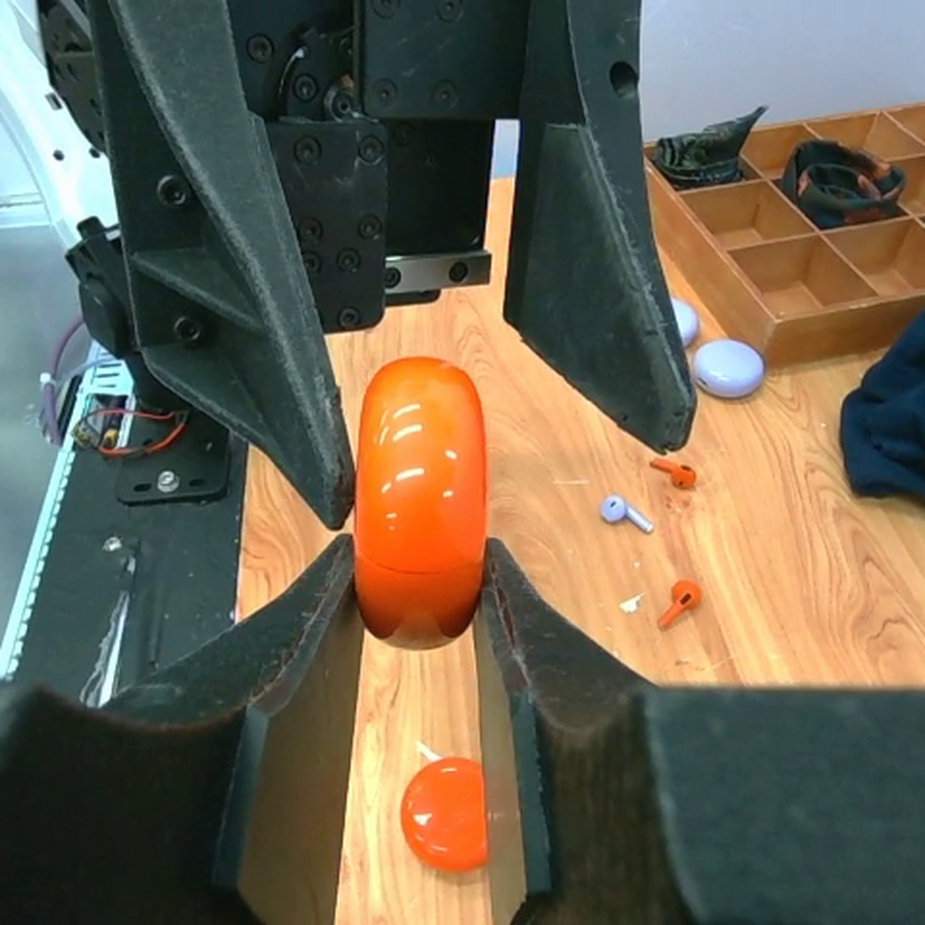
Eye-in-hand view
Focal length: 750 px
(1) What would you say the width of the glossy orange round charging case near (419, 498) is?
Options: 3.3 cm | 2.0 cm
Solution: 2.0 cm
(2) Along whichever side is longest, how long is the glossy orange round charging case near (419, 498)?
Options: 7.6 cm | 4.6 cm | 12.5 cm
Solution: 4.6 cm
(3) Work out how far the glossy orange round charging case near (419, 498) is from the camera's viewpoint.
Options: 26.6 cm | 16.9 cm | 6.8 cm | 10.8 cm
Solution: 10.8 cm
